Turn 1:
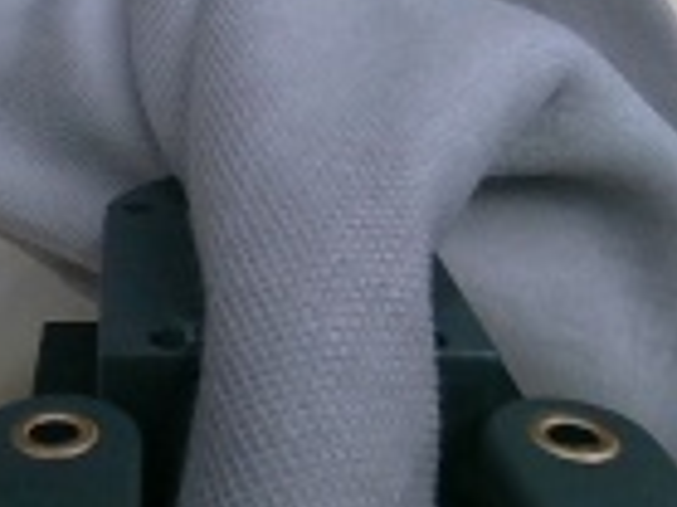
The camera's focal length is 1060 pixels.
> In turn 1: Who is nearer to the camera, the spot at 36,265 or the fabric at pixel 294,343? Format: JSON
{"result": "fabric at pixel 294,343"}
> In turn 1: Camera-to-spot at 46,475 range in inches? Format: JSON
{"result_in": 2.6}
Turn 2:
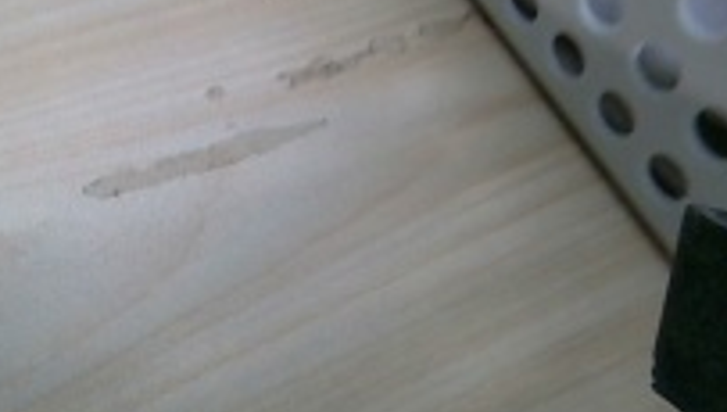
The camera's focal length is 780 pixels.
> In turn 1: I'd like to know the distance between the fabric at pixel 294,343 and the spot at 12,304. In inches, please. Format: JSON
{"result_in": 8.4}
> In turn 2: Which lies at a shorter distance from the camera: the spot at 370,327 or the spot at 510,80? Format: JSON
{"result": "spot at 370,327"}
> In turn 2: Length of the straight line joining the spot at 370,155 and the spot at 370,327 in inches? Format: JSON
{"result_in": 1.4}
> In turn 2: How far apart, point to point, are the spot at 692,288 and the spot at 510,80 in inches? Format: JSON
{"result_in": 3.4}
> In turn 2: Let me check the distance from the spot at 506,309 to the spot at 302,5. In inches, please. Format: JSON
{"result_in": 3.0}
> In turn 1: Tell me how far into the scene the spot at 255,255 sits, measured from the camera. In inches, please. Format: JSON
{"result_in": 3.4}
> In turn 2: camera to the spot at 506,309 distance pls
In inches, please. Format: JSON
{"result_in": 5.7}
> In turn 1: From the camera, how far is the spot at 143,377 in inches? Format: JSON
{"result_in": 3.1}
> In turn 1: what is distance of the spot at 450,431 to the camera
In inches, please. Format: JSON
{"result_in": 3.3}
